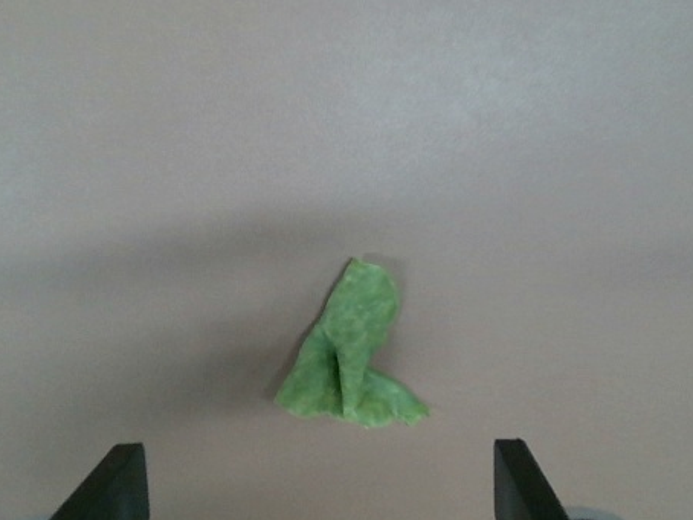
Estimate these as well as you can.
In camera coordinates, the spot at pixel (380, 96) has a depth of 37cm.
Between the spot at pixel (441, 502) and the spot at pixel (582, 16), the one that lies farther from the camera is the spot at pixel (441, 502).
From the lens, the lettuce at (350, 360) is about 39cm away.
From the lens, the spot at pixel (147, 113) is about 37cm away.
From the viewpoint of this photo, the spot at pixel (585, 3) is 36cm away.
